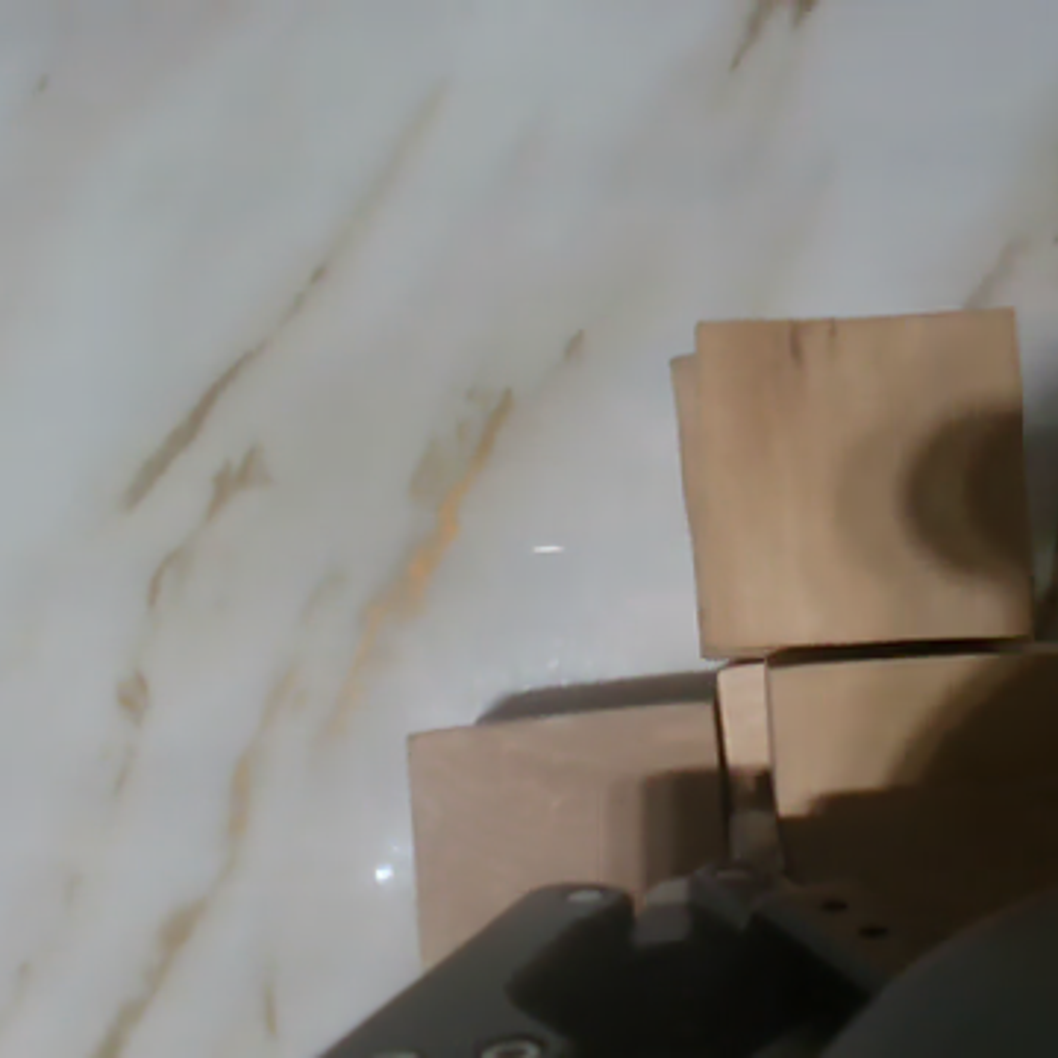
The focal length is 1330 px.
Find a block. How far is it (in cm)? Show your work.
Pixel: (853, 474)
Edge pixels: (843, 322), (868, 641)
Size in pixels = sqrt((868 - 843)^2 + (641 - 322)^2) = 320 px
Physical size: about 4.8 cm
Distance from the camera = focal length * physical size / size in pixels = 1330 * 4.8 / 320 = 19.9 cm
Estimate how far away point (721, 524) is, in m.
0.199
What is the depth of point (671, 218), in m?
0.315
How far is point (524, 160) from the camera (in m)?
0.317
